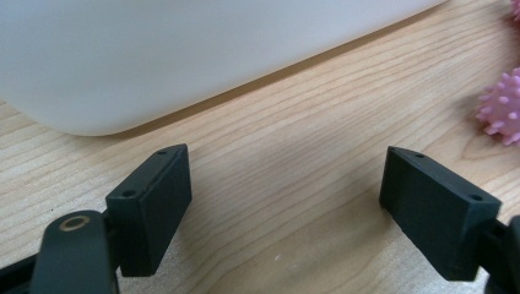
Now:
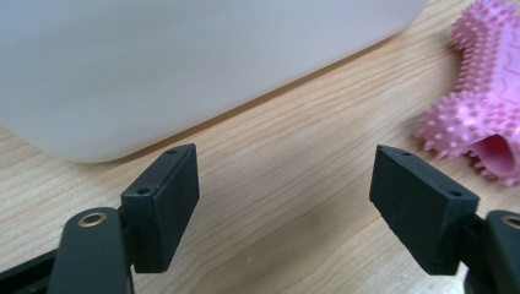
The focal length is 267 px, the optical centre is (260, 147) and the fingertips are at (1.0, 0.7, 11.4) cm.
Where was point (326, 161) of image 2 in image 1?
[367, 143]
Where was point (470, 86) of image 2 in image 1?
out of view
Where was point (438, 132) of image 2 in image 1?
[513, 111]
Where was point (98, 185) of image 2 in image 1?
[97, 163]
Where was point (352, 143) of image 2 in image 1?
[397, 124]
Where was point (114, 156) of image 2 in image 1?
[116, 129]
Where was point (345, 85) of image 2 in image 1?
[385, 58]
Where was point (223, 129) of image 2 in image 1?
[245, 103]
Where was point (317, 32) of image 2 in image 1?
out of view
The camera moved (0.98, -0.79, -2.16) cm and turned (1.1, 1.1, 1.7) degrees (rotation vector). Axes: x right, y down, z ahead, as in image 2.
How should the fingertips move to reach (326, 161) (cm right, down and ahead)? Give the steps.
Same point in image 1: (367, 143)
Lens distortion: small
Without the rotation = (367, 143) rotated by (-1.1, -1.1, -1.7) degrees = (361, 145)
Parallax in x = 361 - 326 = 35 px
Pixels from centre = 361 - 260 = 101 px
Depth = (focal length · move right - pixels from centre · move ahead) / parallax = (267 · 0.98 - 101 · (-2.16)) / 35 = (261.66 - (-218.16)) / 35 = 479.82 / 35 = 13.7 cm
Right of the camera = (x - centre x) · depth / focal length = (326 - 260) · 13.7 / 267 = 3.4 cm
Down from the camera = (y - centre y) · depth / focal length = (161 - 147) · 13.7 / 267 = 0.7 cm
From the fingertips = (right, down, depth) - fingertips = (3.4, 0.7, 13.7) - (1.0, 0.7, 11.4) = (2.4, 0.0, 2.3) cm
Between the fingers? no
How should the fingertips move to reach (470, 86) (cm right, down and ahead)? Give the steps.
Same point in image 1: out of view, so can't triangulate
Depth ≈ 13.7 cm
Right of the camera = (x - centre x) · depth / focal length = (470 - 260) · 13.7 / 267 = 10.8 cm
Down from the camera = (y - centre y) · depth / focal length = (86 - 147) · 13.7 / 267 = -3.1 cm
From the fingertips = (right, down, depth) - fingertips = (10.8, -3.1, 13.7) - (1.0, 0.7, 11.4) = (9.8, -3.8, 2.3) cm
Between the fingers? no
